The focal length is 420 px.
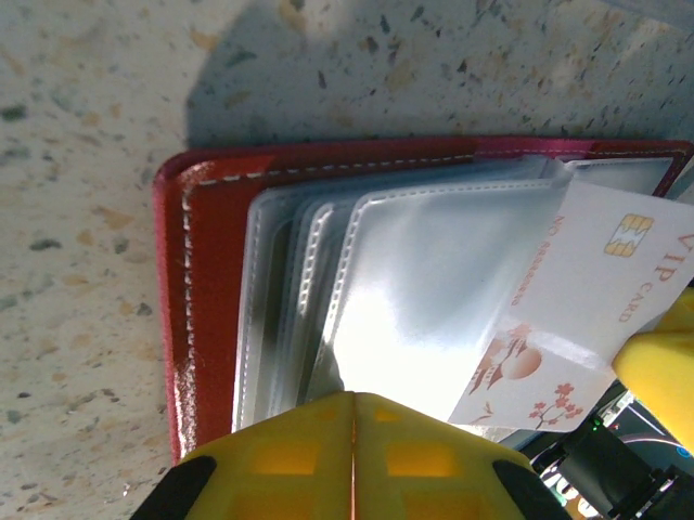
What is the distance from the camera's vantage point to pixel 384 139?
0.231 feet

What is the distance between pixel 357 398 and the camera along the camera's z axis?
8.4 centimetres

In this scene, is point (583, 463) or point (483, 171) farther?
point (583, 463)

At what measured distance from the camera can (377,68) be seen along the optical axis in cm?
6.2

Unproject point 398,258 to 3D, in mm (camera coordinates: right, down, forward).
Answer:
(9, 0, 73)

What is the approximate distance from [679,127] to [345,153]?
0.446 feet

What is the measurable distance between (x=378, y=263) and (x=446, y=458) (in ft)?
0.11

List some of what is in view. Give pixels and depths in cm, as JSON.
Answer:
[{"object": "red cover", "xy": [211, 314], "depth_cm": 6.4}, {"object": "white credit card", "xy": [591, 276], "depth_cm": 10.7}]

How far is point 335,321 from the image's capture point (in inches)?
2.87

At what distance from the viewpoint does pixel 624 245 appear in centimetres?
10.3

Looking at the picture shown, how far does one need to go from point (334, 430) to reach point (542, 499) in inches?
1.27

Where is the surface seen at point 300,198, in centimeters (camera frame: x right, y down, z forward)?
(-0.7, -0.9, 6.1)

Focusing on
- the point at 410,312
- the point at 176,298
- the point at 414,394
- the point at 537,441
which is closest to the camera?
the point at 176,298

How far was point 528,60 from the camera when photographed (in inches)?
3.11

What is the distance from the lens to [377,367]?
0.09 meters

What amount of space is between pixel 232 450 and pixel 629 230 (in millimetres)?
100

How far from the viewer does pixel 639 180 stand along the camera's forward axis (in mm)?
124

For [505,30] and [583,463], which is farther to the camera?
[583,463]
